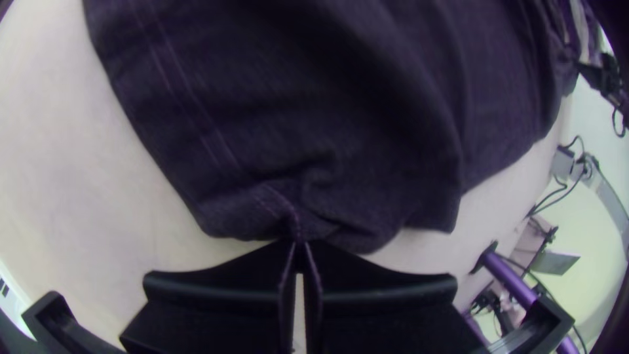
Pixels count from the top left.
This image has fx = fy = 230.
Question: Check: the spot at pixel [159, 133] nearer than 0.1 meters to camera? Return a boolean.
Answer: True

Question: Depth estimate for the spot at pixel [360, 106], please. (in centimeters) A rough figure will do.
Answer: 10 centimeters

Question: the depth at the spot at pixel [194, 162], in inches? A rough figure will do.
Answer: 3 inches

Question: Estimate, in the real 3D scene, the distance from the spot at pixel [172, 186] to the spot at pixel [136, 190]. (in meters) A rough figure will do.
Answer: 0.02 meters

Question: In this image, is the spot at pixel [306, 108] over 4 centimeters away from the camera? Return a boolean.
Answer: True

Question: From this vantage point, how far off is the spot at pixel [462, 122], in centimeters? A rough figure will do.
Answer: 11 centimeters

